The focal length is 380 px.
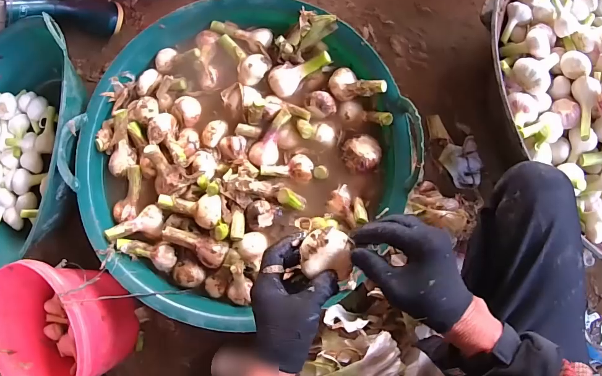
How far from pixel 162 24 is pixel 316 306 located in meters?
0.552

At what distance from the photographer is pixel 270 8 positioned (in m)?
0.599

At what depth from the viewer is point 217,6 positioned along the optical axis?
0.603m

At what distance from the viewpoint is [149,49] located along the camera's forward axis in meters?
0.623

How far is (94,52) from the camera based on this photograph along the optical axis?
0.803 metres

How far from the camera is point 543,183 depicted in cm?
37.8

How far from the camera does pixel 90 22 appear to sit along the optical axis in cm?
73.0

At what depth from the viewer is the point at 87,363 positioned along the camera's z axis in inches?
18.95

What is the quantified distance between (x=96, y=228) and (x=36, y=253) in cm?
39.6

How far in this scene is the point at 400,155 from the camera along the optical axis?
538 mm

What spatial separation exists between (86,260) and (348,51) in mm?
741

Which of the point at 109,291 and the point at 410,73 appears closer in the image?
the point at 109,291

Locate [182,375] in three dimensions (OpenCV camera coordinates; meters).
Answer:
(-0.246, 0.388, 0.691)

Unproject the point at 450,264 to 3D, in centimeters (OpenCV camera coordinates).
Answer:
(13.0, 6.7, 30.9)

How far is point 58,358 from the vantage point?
0.616 meters

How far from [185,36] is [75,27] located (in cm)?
39.4

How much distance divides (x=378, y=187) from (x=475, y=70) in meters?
0.386

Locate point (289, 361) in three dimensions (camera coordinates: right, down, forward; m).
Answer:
(-0.011, 0.158, 0.322)

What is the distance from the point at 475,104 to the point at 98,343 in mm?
842
